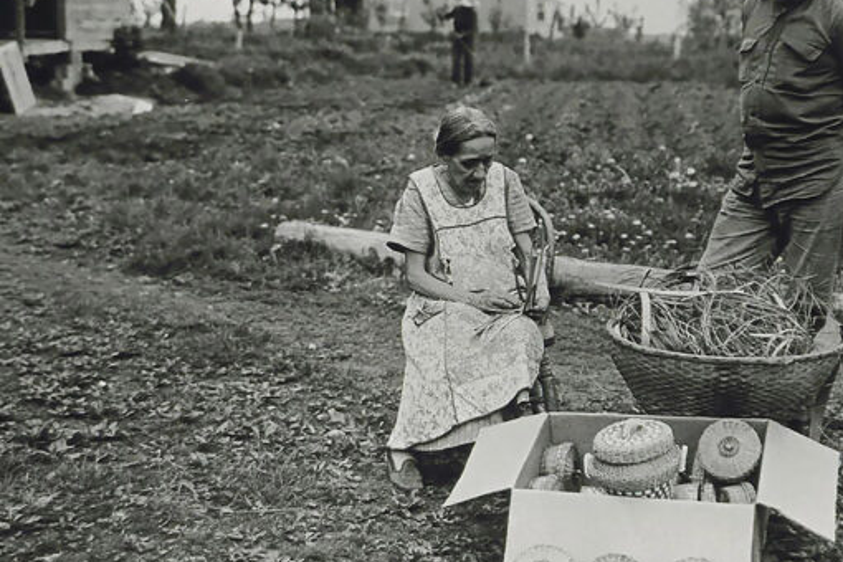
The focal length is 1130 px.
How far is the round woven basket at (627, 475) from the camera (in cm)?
355.1
